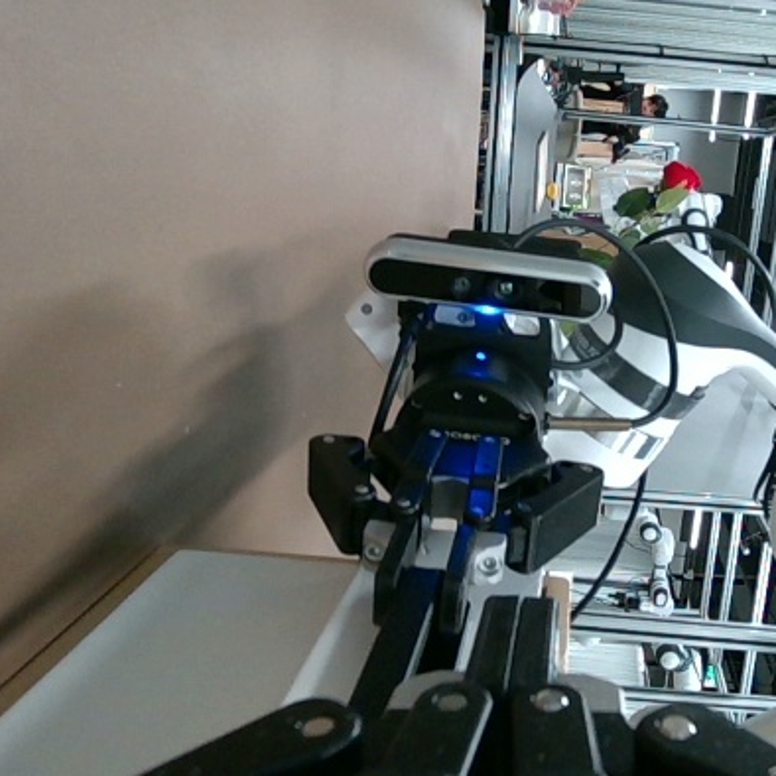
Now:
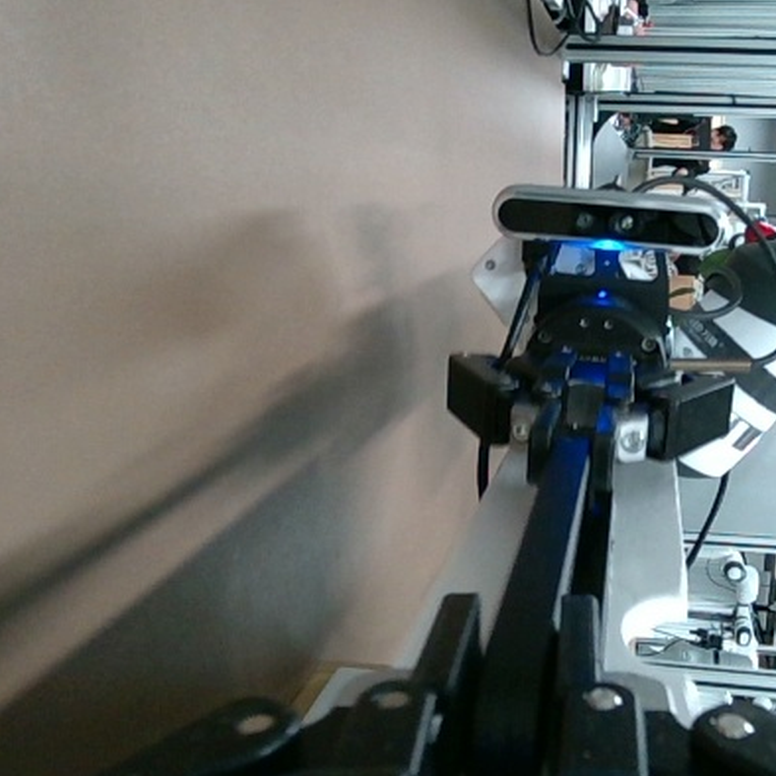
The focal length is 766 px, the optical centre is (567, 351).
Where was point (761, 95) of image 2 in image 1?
[691, 47]
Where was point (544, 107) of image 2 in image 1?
[461, 27]
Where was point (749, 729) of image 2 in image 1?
on the gripper
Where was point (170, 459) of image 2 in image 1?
out of view
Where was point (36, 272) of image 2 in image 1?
out of view
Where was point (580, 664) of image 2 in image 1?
on the gripper
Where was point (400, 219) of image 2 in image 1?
[276, 81]
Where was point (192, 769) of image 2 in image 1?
on the gripper
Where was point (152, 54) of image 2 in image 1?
out of view
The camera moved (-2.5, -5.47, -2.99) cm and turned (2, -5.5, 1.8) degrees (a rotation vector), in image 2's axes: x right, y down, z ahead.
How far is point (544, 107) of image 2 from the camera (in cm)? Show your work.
Same point in image 1: (461, 27)
Lens distortion: small
Without the rotation = (461, 27) rotated by (-2, 5.5, -1.8) degrees = (527, 63)
Parallax in y = 63 - 107 = -44 px
Pixels from centre = 63 - 351 = -288 px
Depth = (focal length × move down - pixels from centre × move ahead) / parallax = (766 × (-5.47) - (-288) × (-2.99)) / (-44) = (-4190.02 - 861.12) / (-44) = -5051.14 / (-44) = 114.8 cm
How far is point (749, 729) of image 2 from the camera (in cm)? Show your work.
Same point in image 1: it moves with the camera, so can't triangulate
Estimated depth ≈ 10.7 cm
